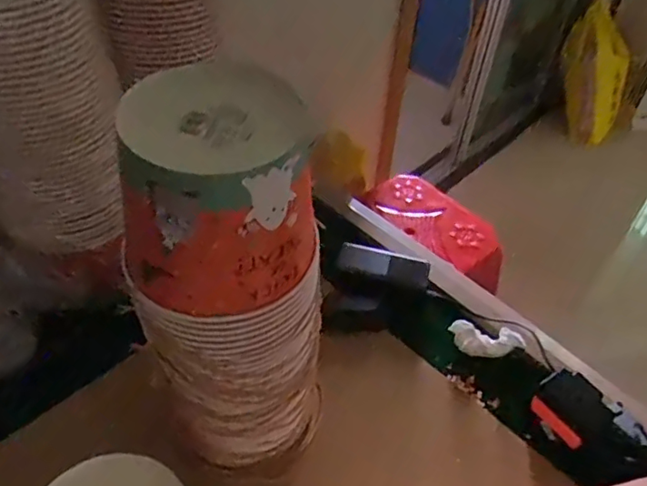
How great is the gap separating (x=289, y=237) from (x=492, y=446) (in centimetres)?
42.9

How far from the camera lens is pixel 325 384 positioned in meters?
0.74

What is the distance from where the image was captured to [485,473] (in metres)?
0.68

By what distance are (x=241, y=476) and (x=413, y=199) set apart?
0.66m

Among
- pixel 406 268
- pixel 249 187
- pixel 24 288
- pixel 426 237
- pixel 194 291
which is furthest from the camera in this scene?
pixel 426 237

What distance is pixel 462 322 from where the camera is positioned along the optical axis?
72.9cm

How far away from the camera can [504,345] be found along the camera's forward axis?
723 mm

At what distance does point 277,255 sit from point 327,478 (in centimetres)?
42.0

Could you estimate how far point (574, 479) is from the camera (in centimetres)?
63.8

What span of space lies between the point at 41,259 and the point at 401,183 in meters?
0.74

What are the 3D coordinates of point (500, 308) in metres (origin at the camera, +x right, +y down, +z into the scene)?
(0.243, 0.091, 0.781)

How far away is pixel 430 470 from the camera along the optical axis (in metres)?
0.70

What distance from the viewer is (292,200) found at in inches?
15.70

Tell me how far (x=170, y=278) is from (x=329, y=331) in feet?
1.19

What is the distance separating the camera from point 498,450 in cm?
67.9

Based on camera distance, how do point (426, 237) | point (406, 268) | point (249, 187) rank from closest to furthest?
point (249, 187) < point (406, 268) < point (426, 237)

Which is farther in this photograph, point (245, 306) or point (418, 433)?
point (418, 433)

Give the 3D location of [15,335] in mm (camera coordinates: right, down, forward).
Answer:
(-360, 108, 668)

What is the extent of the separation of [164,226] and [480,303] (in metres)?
0.53

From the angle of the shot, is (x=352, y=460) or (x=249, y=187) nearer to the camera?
(x=249, y=187)

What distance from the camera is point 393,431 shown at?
0.72 m

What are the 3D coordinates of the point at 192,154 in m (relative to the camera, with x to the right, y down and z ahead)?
(-0.085, -0.057, 0.366)

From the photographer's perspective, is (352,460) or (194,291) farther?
(352,460)
